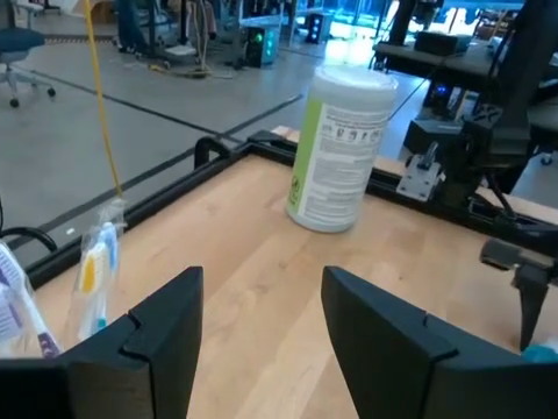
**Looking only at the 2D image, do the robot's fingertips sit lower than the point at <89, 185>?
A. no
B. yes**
B

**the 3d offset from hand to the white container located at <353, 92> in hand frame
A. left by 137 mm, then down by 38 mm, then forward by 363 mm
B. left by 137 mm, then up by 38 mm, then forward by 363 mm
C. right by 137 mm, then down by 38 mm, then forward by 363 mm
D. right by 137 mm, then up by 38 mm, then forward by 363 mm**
D

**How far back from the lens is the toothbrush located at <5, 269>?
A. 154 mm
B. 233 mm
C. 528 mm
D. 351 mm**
B

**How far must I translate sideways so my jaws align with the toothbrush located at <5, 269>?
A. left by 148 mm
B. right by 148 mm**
A

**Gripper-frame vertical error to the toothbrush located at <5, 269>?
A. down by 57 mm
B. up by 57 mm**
A

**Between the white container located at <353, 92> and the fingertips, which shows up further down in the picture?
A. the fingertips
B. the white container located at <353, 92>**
A

